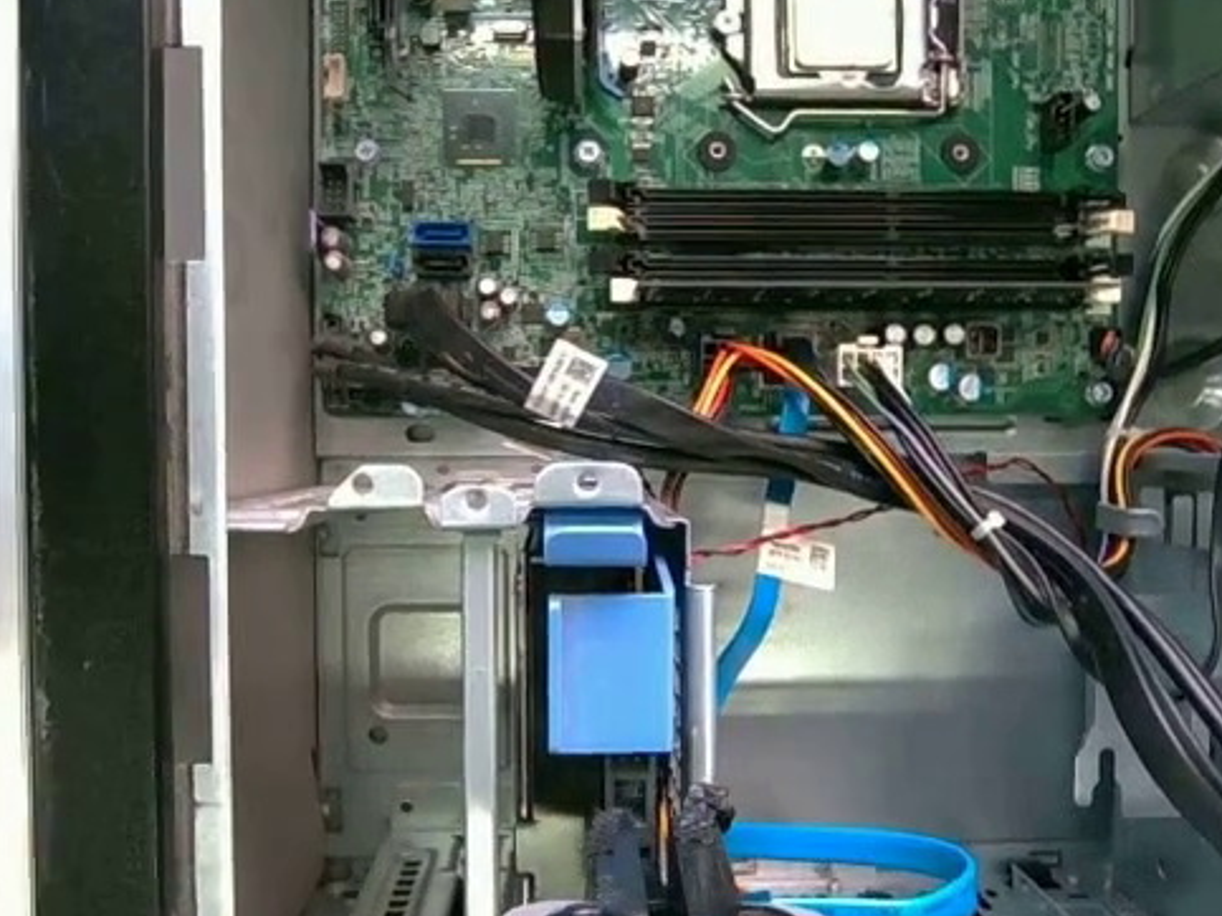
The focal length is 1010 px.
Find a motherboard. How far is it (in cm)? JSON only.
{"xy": [669, 99], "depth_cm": 30.0}
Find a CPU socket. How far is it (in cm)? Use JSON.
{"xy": [831, 29], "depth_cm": 29.6}
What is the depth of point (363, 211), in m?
0.297
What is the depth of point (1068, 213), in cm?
29.5
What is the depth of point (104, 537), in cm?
14.4
